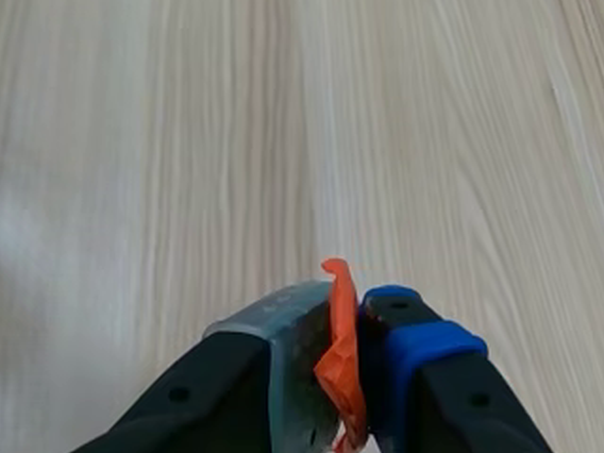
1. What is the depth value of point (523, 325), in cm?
33.3 centimetres
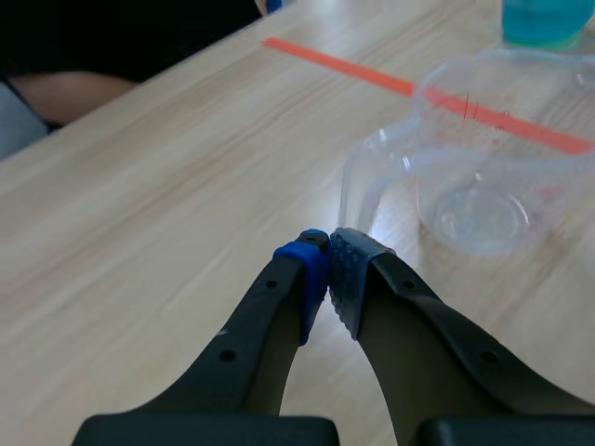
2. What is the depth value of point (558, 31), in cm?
32.9 centimetres
